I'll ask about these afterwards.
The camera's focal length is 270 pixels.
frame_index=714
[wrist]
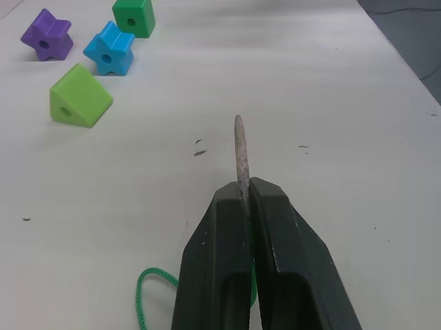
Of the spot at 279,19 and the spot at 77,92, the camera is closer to the spot at 77,92.
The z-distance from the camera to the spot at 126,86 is 208 mm.
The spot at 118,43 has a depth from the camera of 206 mm.
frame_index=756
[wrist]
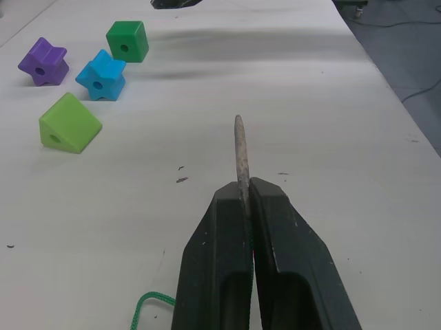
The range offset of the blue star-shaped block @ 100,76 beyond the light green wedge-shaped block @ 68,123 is 27 mm.
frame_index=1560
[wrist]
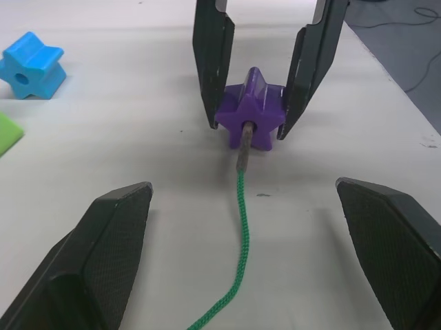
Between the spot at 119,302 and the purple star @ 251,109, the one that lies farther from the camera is the purple star @ 251,109.
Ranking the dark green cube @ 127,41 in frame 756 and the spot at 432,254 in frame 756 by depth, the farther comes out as the dark green cube @ 127,41 in frame 756.
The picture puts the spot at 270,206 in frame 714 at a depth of 76 mm.
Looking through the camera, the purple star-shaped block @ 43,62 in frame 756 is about 231 mm away.
